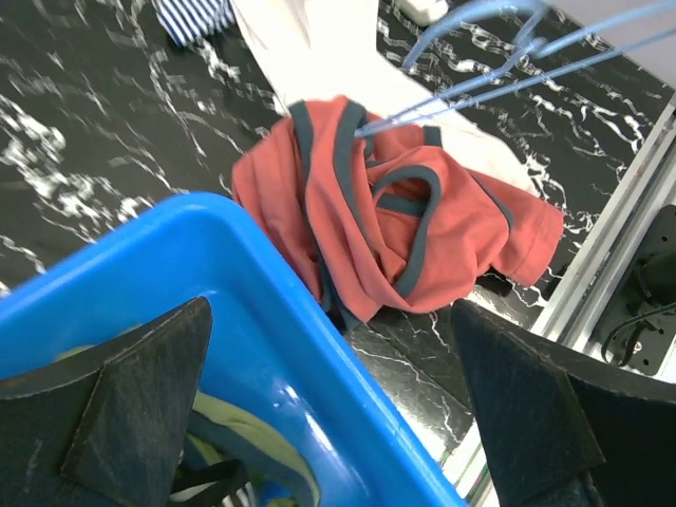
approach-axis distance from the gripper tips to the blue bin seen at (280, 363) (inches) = 3.3
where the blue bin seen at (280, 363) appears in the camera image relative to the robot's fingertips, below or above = below
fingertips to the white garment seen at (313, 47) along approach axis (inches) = 14.7
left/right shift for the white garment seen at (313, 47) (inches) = 1.1 left
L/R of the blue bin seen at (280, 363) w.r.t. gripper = left
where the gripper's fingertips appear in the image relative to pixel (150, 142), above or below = below
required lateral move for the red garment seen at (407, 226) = right
